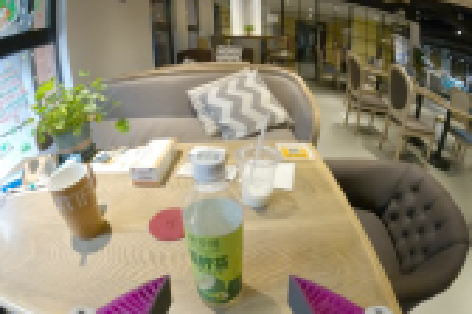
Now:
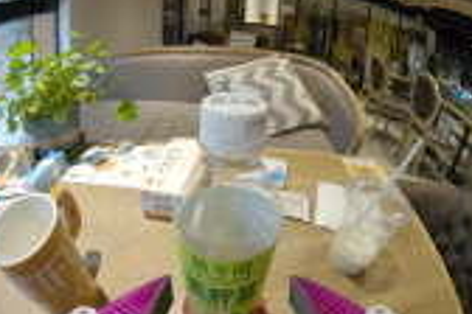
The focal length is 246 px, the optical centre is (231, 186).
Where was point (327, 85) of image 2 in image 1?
[291, 89]
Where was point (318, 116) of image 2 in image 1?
[284, 117]
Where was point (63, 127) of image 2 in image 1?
[79, 138]
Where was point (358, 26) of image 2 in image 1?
[344, 28]
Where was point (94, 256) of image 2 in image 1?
[103, 206]
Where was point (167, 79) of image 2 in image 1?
[157, 98]
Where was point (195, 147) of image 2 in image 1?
[165, 143]
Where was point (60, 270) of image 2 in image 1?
[86, 195]
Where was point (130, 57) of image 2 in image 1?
[125, 81]
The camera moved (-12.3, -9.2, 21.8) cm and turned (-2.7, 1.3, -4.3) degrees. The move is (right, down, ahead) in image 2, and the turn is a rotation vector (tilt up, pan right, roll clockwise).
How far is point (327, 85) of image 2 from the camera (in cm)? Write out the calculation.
Same point in image 1: (291, 89)
Lens distortion: too large to triangulate
Estimated depth ≈ 113.9 cm
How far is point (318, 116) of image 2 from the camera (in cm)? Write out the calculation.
Same point in image 1: (284, 117)
Lens distortion: too large to triangulate
Estimated depth ≈ 110.6 cm
